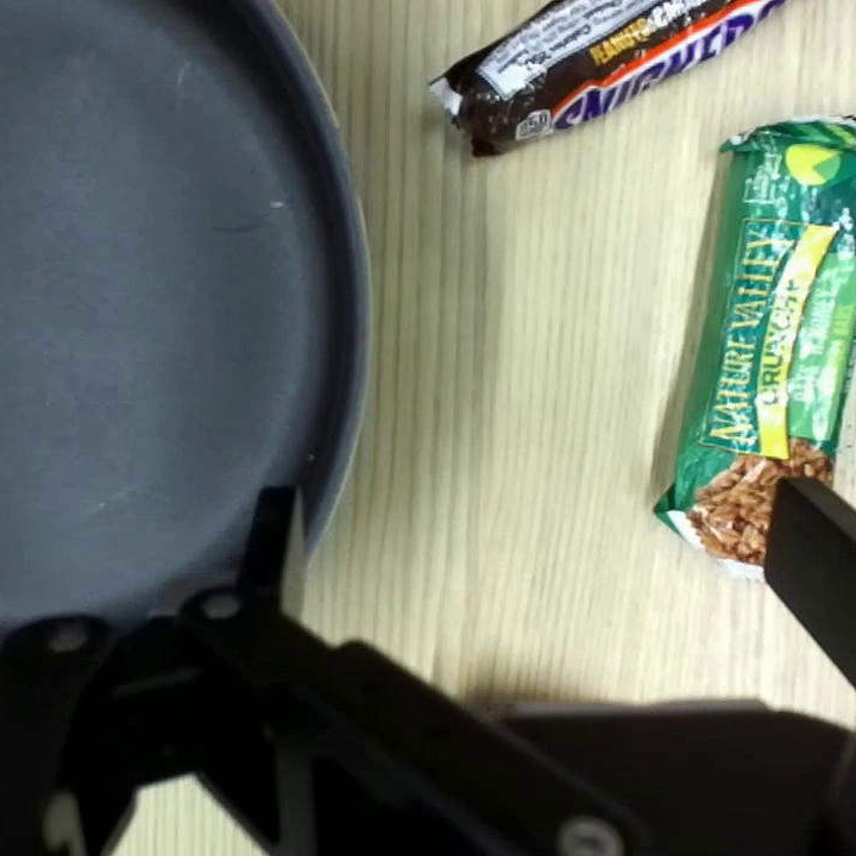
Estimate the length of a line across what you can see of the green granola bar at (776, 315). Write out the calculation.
True span ≈ 12.8 cm
Endpoints: (710, 553), (831, 118)
Span in the image = sqrt((831 - 710)^2 + (553 - 118)^2) = 452 px
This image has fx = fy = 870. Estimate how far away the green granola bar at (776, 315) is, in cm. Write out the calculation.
Distance = focal length * true span / span in the image = 870 * 12.8 / 452 = 24.6 cm
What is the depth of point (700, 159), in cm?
26.6
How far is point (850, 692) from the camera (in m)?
0.28
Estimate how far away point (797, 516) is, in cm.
14.9
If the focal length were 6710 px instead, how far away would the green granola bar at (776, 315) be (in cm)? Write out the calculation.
Distance = focal length * true span / span in the image = 6710 * 12.8 / 452 = 190.0 cm
